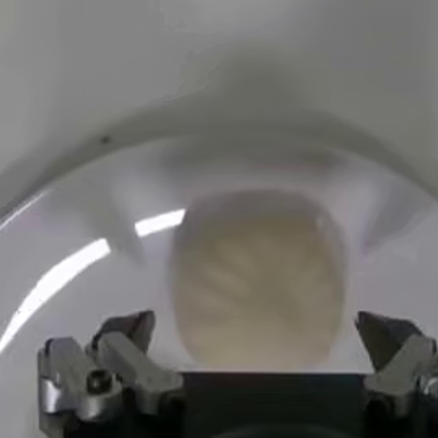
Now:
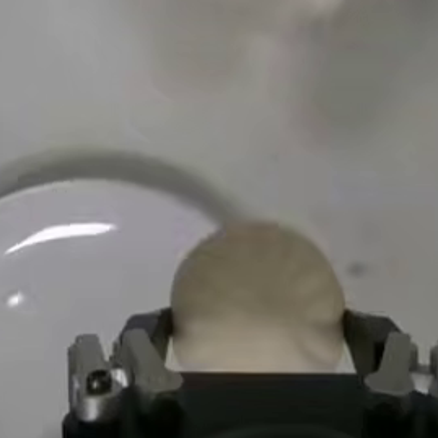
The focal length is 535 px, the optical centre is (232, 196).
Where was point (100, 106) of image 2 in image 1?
[128, 23]
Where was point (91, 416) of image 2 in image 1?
on the gripper
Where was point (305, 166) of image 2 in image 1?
out of view
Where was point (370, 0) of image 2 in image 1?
out of view
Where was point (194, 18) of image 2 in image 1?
out of view
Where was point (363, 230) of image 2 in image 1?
out of view
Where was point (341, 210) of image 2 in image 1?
out of view
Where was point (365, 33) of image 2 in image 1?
out of view
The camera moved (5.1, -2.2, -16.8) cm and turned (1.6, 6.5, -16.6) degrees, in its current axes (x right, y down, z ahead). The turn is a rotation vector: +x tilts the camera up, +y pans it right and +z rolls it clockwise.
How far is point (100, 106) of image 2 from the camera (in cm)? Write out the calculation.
Match in image 1: (128, 23)
Lens distortion: small
Corrected for the turn = (128, 23) rotated by (-1.6, -6.5, 16.6) degrees = (119, 4)
Parallax in y = 4 - 106 = -102 px
Pixels from centre = 4 - 196 = -192 px
Depth = (focal length * move down - pixels from centre * move ahead) / parallax = (535 * (-2.2) - (-192) * (-16.8)) / (-102) = (-1177 - 3225.6) / (-102) = -4402.6 / (-102) = 43.2 cm
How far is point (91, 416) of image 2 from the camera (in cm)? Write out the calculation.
Match in image 1: it moves with the camera, so can't triangulate
Depth by eye: about 14.2 cm
